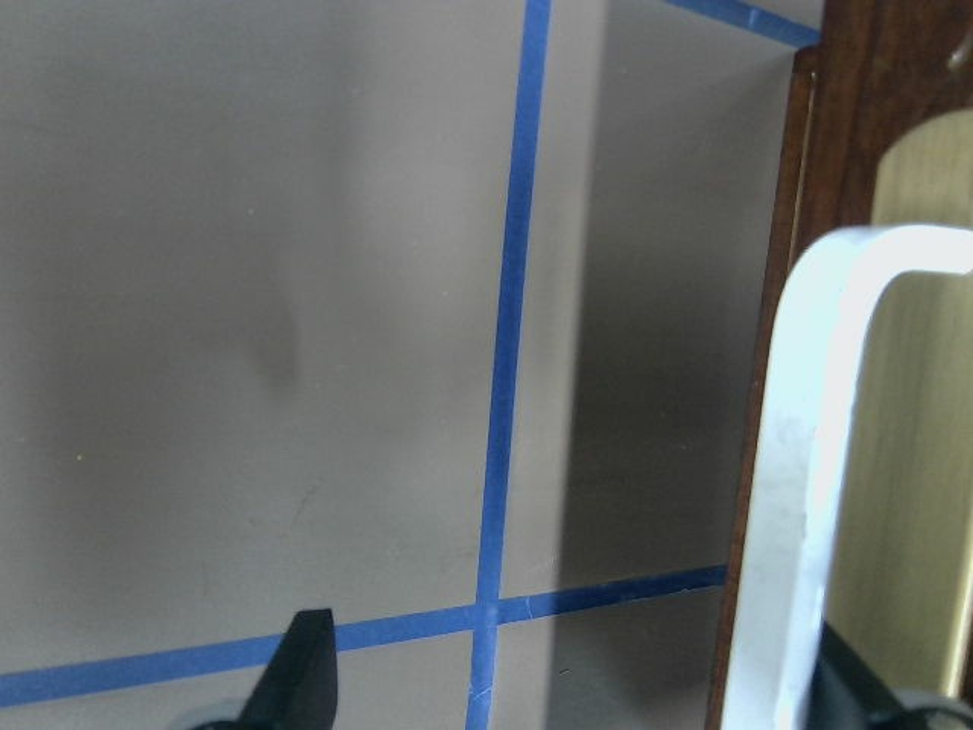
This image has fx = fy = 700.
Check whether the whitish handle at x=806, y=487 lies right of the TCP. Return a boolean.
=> True
